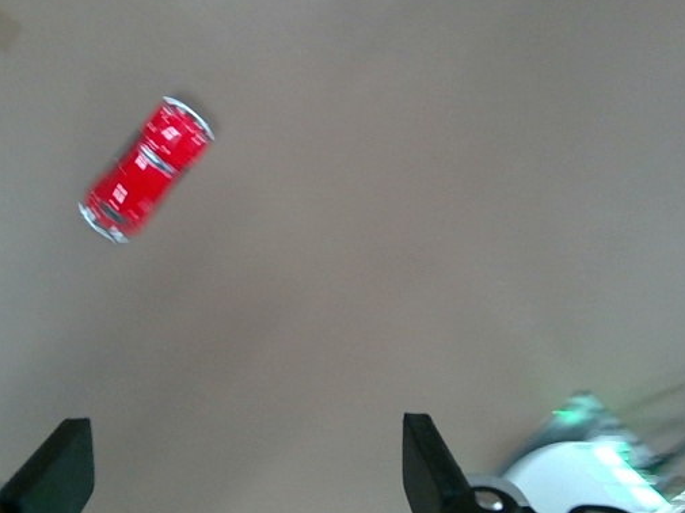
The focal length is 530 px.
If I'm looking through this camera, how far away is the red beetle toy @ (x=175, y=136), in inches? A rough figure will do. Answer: 15in
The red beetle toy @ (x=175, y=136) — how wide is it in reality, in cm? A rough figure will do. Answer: 4cm
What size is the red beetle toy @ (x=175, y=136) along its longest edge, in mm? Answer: 119mm
